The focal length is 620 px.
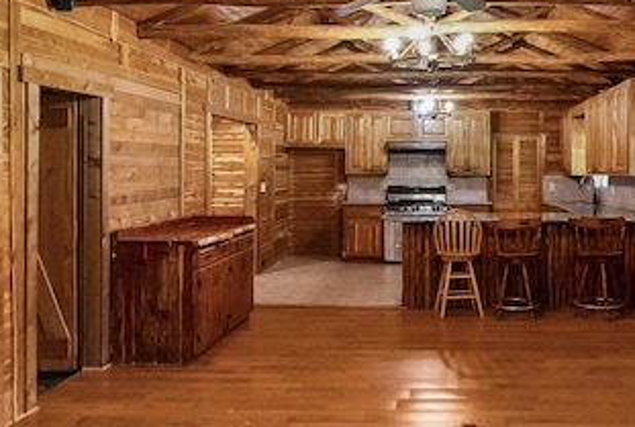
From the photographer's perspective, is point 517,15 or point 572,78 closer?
point 517,15

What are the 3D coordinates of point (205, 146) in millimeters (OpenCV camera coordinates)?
(-1047, -674, 6311)

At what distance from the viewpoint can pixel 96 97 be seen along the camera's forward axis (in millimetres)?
4534

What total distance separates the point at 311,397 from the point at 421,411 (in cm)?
72

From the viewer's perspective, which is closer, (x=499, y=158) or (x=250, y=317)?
(x=250, y=317)

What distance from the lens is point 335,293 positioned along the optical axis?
6.92 m

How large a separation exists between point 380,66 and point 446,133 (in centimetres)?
174

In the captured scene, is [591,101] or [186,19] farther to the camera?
[591,101]

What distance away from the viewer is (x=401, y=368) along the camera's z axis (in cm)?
431

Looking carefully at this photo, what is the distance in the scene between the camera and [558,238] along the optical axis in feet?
19.4

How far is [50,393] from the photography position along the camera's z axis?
14.2ft

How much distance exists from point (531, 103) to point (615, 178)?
6.19ft

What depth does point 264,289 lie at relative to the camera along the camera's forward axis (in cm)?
731

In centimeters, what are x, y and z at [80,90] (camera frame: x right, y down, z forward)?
(-149, -81, 429)

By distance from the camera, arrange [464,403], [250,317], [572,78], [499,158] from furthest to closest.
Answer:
[499,158] → [572,78] → [250,317] → [464,403]

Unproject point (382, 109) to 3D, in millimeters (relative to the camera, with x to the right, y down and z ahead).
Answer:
(1005, -1554, 9066)

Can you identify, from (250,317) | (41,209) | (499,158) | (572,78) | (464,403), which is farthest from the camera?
(499,158)

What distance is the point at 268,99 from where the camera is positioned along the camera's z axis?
27.7 ft

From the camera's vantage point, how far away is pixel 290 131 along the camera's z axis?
9386mm

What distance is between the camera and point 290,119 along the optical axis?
9368 mm

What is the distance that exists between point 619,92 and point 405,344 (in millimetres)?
3766

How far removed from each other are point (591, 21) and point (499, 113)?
15.0 feet

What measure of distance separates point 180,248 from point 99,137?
938 millimetres
